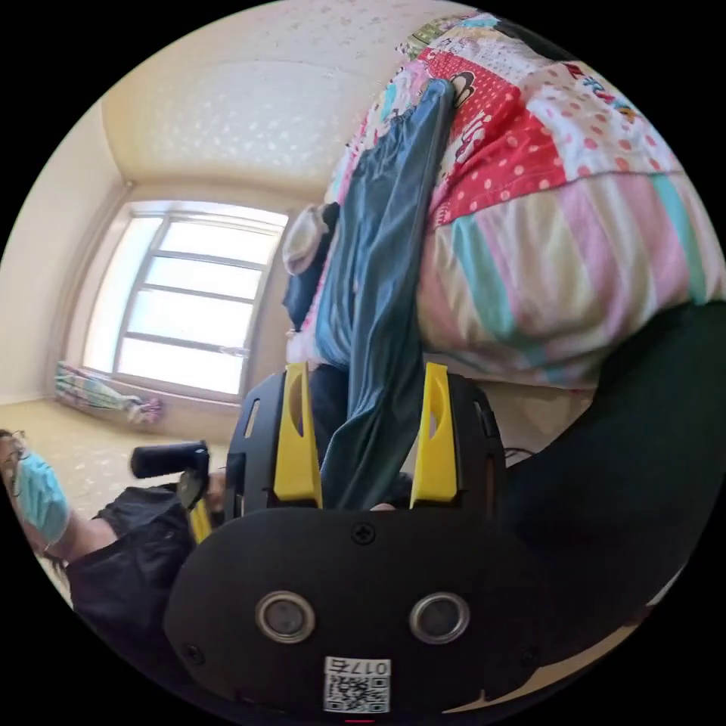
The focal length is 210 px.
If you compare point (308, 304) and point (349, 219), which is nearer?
point (349, 219)

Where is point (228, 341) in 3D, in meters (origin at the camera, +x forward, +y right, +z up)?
(1.740, -1.261, 0.287)

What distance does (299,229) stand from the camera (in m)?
0.740

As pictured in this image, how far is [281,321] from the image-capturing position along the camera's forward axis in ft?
5.799

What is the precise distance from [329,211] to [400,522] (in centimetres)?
102.8

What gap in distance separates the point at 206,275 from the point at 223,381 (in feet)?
3.532

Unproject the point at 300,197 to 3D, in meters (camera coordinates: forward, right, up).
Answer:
(1.728, -0.662, 1.849)

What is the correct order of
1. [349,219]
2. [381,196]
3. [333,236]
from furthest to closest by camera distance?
[333,236] > [349,219] > [381,196]

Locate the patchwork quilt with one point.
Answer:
(605, 113)

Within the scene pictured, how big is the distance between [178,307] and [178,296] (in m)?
0.119

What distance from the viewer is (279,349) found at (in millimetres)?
1780

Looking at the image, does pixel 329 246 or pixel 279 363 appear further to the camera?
pixel 279 363

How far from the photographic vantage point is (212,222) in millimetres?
1577

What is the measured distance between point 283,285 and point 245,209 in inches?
39.13

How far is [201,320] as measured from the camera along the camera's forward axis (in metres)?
1.627

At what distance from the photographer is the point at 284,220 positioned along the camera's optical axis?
1742 mm

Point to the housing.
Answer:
(363, 567)

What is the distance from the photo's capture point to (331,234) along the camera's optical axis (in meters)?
0.743

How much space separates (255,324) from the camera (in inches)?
66.68
